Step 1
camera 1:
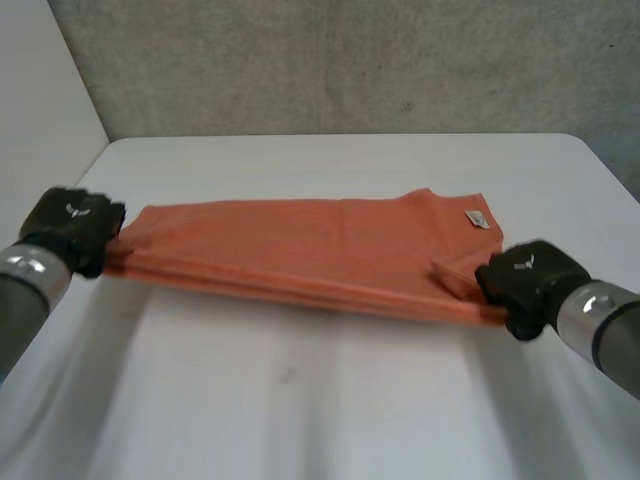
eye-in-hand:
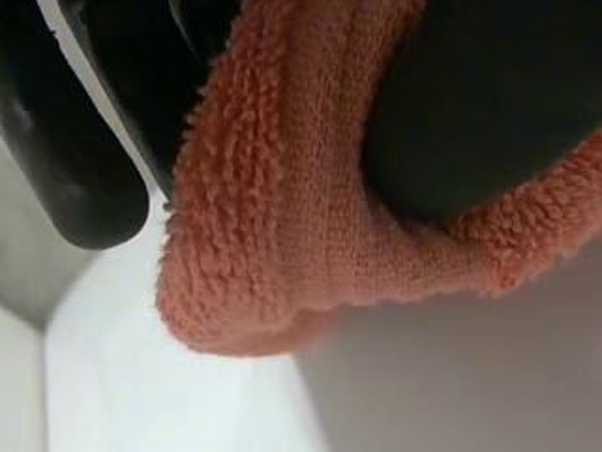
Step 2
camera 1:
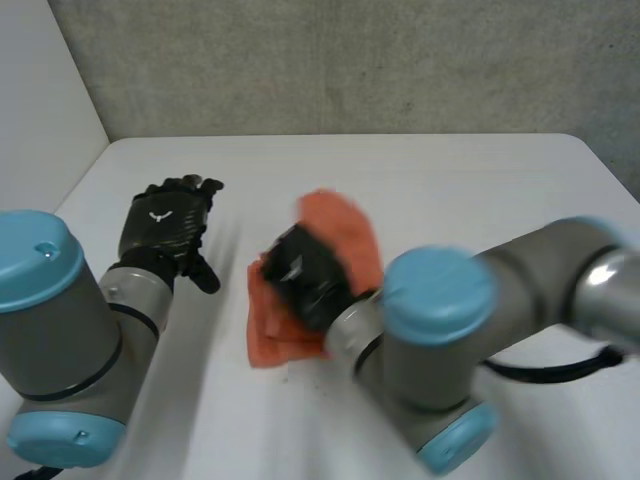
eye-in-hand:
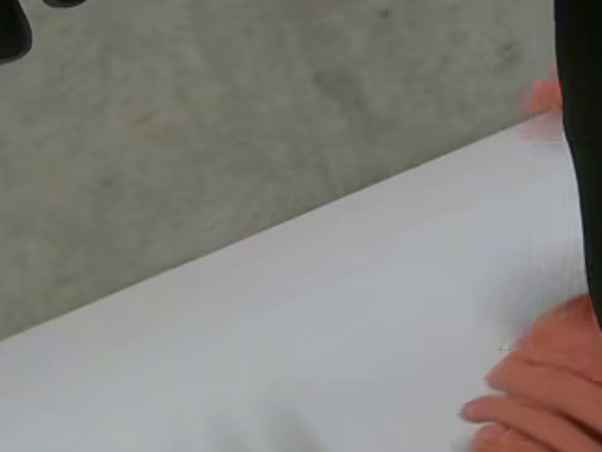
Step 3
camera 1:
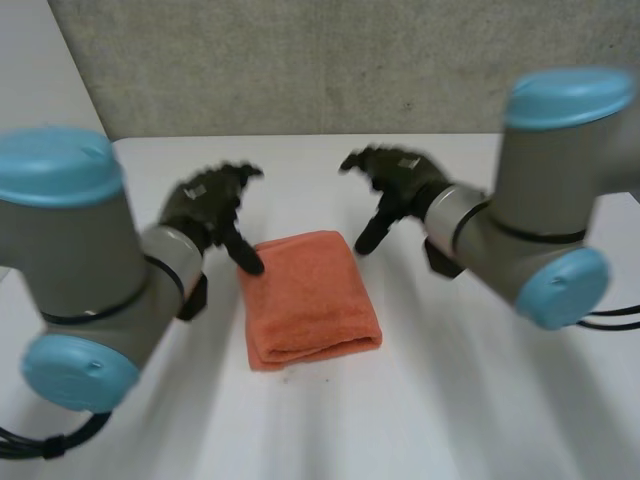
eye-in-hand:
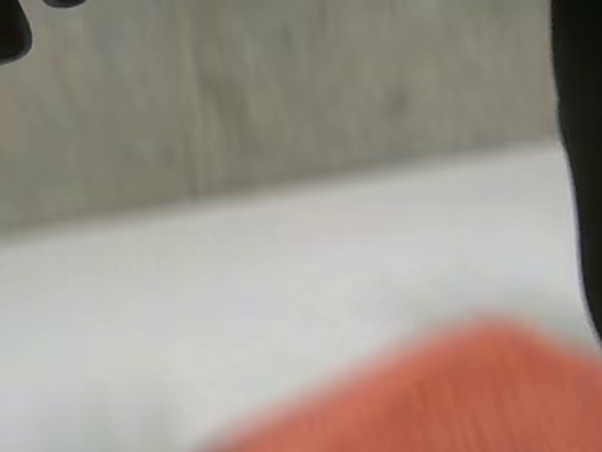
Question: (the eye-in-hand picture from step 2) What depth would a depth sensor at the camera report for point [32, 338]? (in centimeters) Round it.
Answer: I'd estimate 65 centimeters.

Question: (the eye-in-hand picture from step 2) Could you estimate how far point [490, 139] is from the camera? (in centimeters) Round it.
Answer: 75 centimeters, roughly.

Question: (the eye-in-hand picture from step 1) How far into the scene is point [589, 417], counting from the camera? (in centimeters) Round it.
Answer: It's about 24 centimeters away.

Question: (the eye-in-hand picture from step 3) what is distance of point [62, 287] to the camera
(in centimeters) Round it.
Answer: Its depth is about 55 centimeters.

